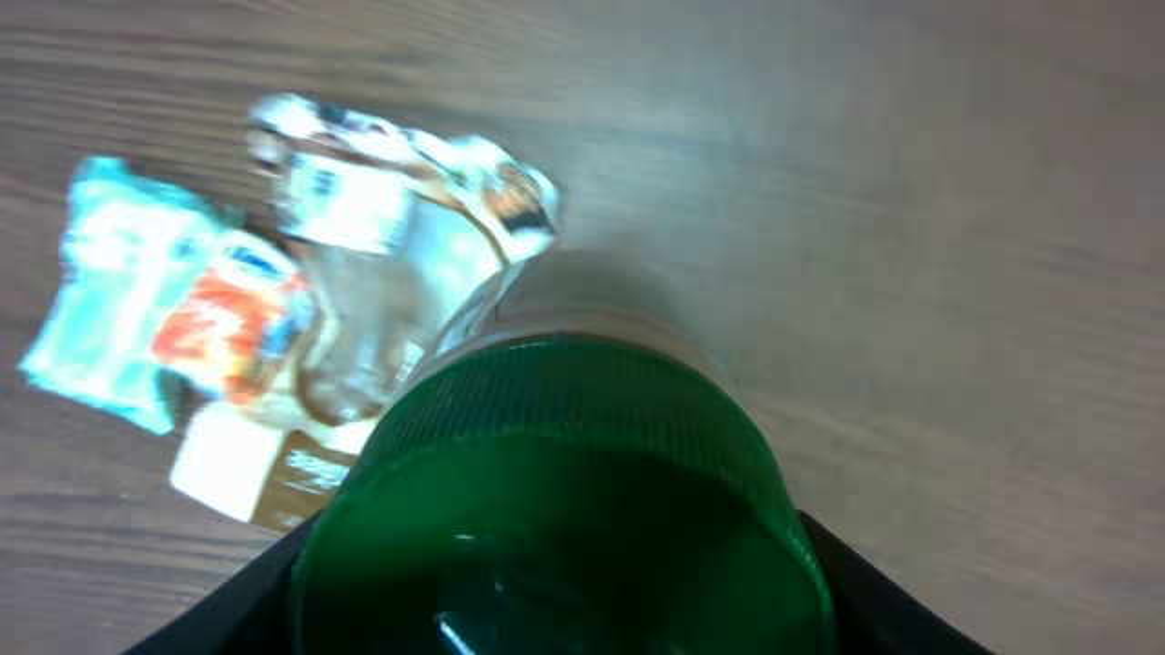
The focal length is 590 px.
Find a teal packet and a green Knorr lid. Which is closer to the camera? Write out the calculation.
Teal packet: at (142, 228), depth ~ 29.3 cm
Green Knorr lid: at (559, 517), depth ~ 6.1 cm
Depths: 6.1 < 29.3
Answer: green Knorr lid
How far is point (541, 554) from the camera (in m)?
0.062
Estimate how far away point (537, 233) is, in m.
0.308
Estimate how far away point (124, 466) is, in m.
0.338
